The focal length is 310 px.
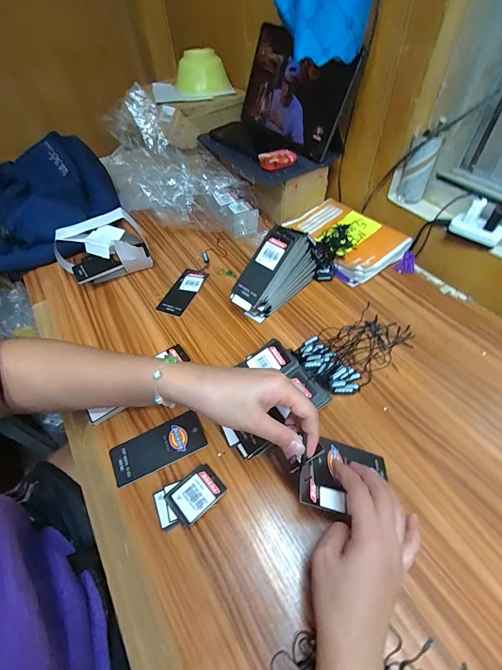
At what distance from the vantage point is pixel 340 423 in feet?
1.284

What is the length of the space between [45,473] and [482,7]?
0.871 metres

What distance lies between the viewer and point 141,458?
0.371 metres

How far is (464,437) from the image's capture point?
1.239ft

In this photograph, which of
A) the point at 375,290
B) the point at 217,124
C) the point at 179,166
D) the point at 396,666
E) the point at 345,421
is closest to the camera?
the point at 396,666

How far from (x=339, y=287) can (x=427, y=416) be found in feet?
0.802

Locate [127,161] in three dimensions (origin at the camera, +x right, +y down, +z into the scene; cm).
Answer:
(-24.3, -34.2, 62.0)

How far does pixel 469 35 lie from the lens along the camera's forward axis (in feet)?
1.387

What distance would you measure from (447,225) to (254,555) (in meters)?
0.542

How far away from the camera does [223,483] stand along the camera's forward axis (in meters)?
0.349

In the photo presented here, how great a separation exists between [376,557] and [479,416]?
0.259 metres

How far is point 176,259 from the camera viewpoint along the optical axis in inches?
25.36

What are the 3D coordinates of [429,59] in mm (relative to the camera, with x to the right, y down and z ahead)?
(243, -375, 429)

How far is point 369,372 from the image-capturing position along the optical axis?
43.4cm

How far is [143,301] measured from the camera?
538 millimetres

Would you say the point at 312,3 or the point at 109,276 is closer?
the point at 312,3

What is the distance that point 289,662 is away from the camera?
26.2 centimetres

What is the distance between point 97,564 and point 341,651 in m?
0.307

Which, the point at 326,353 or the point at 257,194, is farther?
the point at 257,194

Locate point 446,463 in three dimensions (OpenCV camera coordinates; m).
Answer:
(0.223, 0.147, 0.360)

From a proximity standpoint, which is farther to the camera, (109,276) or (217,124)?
(217,124)

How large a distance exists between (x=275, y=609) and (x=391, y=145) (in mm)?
660

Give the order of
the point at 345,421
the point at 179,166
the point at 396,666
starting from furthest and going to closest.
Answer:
1. the point at 179,166
2. the point at 345,421
3. the point at 396,666
